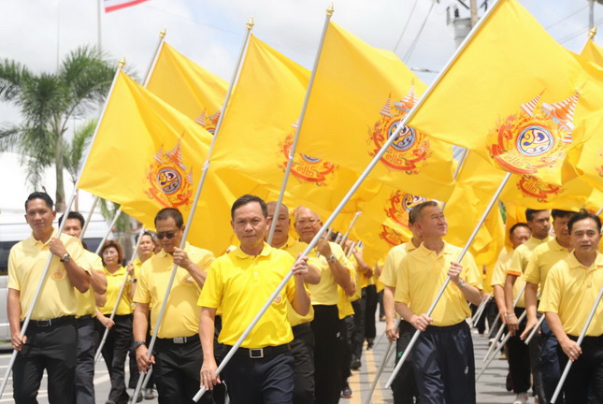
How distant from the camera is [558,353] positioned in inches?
328

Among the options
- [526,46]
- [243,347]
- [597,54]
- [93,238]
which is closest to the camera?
[243,347]

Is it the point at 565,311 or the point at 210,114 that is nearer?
the point at 565,311

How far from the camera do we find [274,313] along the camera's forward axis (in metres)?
6.38

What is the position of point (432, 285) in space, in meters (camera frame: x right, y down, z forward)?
(0.92, 0.59, 7.62)

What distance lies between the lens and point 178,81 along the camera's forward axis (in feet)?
37.5

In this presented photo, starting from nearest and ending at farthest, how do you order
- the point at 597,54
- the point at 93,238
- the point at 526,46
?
1. the point at 526,46
2. the point at 597,54
3. the point at 93,238

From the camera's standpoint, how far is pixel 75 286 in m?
8.05

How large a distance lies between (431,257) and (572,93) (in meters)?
1.50

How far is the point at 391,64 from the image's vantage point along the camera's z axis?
27.8 feet

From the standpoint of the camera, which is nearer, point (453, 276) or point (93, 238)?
point (453, 276)

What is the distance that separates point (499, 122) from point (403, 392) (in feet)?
8.52

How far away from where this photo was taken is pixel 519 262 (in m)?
10.6

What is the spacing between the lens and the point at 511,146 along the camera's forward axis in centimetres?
735

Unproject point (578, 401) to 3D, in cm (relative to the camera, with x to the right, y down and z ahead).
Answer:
(198, 142, 769)

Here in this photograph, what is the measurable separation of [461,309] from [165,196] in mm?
3078

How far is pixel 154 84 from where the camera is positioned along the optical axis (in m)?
11.4

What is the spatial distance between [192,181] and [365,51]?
6.83 ft

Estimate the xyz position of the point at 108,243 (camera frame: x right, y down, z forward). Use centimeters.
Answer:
(-225, 49, 1270)

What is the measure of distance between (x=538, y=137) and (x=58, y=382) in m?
3.85

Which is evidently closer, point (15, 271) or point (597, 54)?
point (15, 271)

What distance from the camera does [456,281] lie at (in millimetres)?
7351

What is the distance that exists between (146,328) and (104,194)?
6.63 ft
